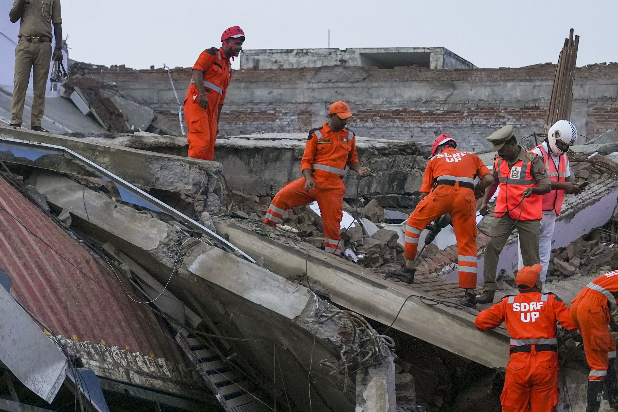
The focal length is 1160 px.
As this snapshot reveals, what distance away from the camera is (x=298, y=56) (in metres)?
28.2

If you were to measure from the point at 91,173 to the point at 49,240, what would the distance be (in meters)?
1.14

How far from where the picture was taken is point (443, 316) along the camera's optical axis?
394 inches

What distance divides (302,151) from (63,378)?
7.89 m

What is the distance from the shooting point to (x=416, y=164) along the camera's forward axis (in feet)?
51.6

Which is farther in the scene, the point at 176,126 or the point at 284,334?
the point at 176,126

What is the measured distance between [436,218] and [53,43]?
34.7 ft

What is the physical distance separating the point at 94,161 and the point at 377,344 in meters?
3.85

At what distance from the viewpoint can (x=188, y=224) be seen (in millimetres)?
10703

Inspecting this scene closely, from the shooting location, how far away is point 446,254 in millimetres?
12436

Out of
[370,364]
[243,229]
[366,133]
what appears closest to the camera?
[370,364]

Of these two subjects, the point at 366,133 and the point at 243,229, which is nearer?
the point at 243,229

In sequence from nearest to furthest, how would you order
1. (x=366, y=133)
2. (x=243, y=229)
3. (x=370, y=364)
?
1. (x=370, y=364)
2. (x=243, y=229)
3. (x=366, y=133)

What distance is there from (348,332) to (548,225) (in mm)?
2916

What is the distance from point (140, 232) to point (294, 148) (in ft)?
15.2

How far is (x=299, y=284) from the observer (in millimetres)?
9662

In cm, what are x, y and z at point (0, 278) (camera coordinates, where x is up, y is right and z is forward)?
(-48, -207, 760)

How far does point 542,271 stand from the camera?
36.9 ft

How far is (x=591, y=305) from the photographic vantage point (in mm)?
9216

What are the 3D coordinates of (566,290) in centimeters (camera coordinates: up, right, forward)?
(-86, 259, 1188)

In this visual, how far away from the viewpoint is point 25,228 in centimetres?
1016

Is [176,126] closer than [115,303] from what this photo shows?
No

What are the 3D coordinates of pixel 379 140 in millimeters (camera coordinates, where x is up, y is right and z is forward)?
(892, 966, 16234)
